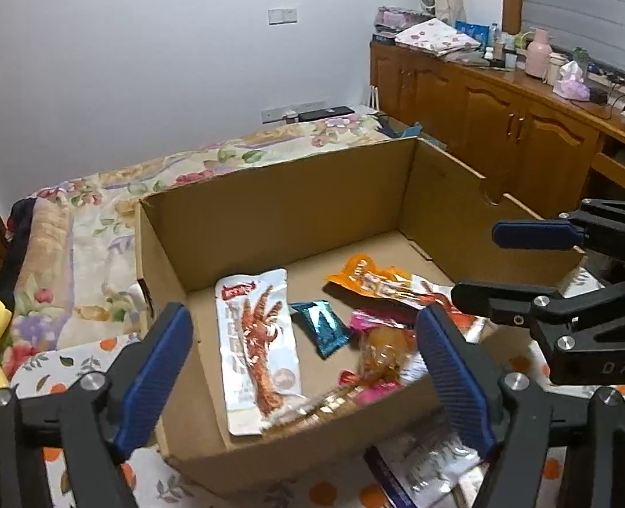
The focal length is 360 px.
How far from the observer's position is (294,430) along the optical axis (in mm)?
144

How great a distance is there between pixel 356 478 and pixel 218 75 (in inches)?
78.12

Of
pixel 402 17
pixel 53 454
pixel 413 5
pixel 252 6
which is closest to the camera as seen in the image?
pixel 53 454

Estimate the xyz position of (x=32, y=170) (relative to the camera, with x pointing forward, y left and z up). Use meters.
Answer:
(1.541, 1.618, 0.432)

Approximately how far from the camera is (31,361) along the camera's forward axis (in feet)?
0.934

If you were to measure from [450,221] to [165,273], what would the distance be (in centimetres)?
28.8

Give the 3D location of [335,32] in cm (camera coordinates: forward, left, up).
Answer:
(185.1, -14.3, 132.6)

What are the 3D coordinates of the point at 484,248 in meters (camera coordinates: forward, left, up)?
(0.321, -0.168, 0.002)

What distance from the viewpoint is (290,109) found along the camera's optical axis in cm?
207.6

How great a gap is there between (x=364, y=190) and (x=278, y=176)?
105mm

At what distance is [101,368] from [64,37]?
1824 millimetres

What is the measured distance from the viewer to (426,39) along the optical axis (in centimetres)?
155.8

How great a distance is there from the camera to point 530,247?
0.623 feet

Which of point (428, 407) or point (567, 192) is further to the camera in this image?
point (567, 192)

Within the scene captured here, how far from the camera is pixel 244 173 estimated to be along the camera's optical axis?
0.320 metres

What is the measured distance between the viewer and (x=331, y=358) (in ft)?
1.019

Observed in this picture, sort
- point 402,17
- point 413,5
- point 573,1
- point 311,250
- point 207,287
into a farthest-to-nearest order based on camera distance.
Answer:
point 413,5 > point 402,17 > point 573,1 > point 311,250 > point 207,287

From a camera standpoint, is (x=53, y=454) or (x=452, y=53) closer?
(x=53, y=454)

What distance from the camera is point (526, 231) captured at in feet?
0.617

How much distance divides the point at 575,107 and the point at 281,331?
1.385 m

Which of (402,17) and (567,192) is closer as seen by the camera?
(567,192)

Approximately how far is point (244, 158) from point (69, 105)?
1172mm

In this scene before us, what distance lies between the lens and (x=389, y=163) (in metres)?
0.381
